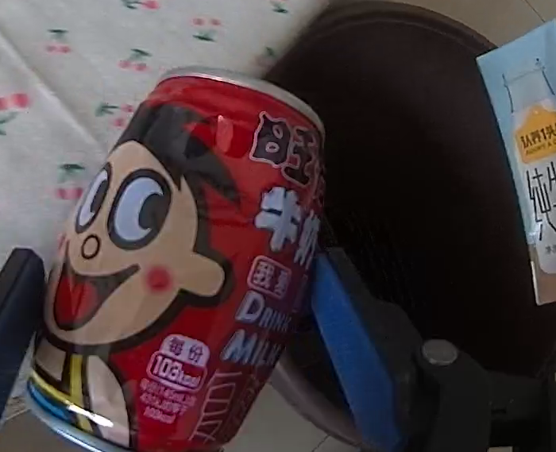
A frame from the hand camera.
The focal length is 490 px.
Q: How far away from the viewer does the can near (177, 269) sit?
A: 9.0 cm.
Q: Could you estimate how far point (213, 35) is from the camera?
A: 18.5 cm.
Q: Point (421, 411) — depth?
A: 7.7 cm.
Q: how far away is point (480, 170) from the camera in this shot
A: 36.3 cm.
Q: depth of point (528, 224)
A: 19.8 cm.
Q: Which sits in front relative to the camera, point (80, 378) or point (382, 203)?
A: Point (80, 378).
